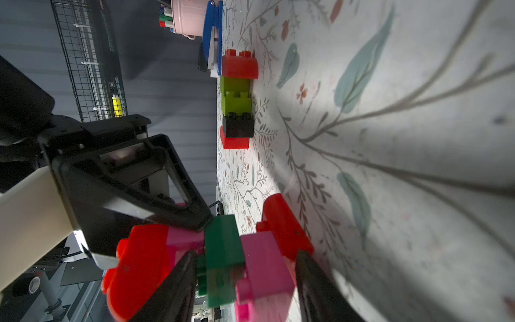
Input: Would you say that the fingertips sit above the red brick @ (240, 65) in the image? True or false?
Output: False
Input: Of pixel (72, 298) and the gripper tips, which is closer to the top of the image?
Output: The gripper tips
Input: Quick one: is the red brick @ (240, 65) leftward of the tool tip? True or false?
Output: True
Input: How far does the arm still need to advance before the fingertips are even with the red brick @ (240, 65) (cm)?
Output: 13.1 centimetres
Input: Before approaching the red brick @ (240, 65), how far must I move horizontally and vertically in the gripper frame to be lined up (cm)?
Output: Left: 1.0 centimetres; up: 8.4 centimetres
